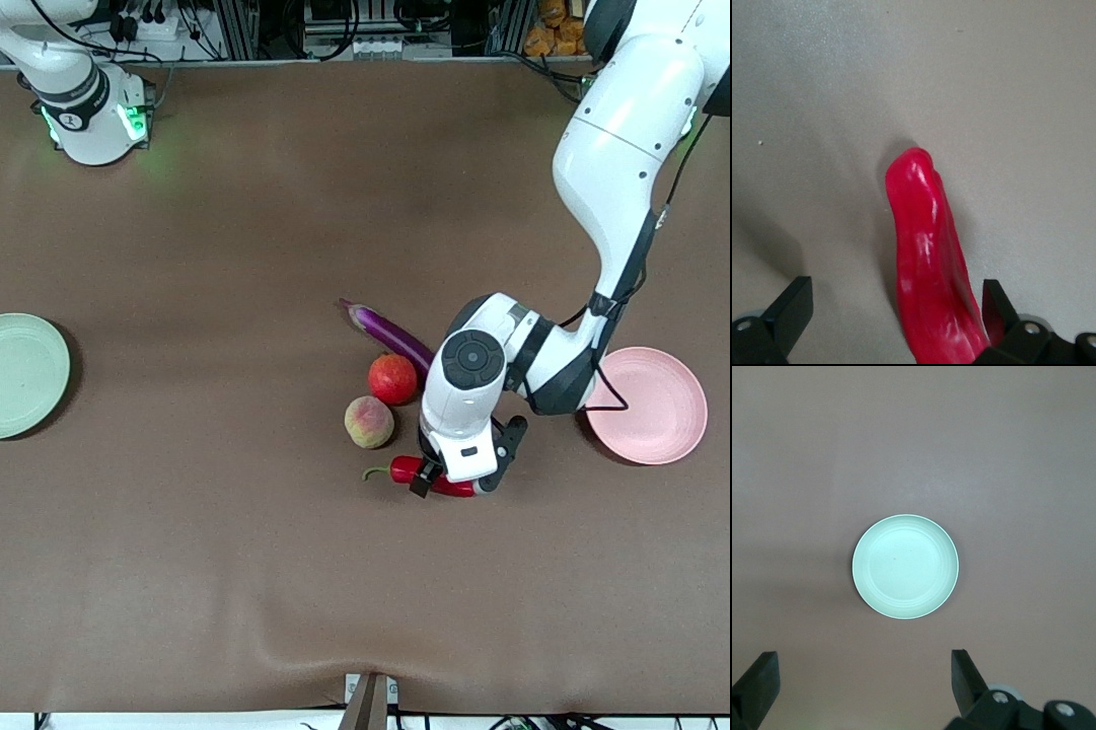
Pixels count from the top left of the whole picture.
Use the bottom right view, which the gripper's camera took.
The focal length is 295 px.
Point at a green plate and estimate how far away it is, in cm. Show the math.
Location: (905, 566)
Endpoints: (852, 566), (958, 566)
Apparent span = 958 - 852 = 106 px
True span ≈ 22.4 cm
Depth = focal length * true span / apparent span = 295 * 22.4 / 106 = 62.3 cm
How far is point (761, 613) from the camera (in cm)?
65.4
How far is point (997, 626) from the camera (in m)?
0.654
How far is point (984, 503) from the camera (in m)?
0.622
